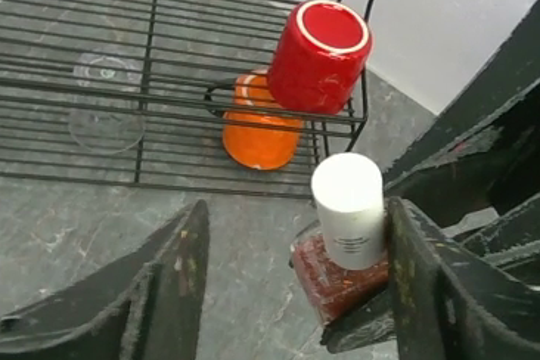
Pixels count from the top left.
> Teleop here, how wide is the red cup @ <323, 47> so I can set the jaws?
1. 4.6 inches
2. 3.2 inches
2
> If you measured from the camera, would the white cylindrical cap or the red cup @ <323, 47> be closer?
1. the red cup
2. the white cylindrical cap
2
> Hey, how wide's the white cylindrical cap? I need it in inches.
0.5 inches
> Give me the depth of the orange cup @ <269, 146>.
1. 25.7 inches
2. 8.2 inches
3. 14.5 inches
1
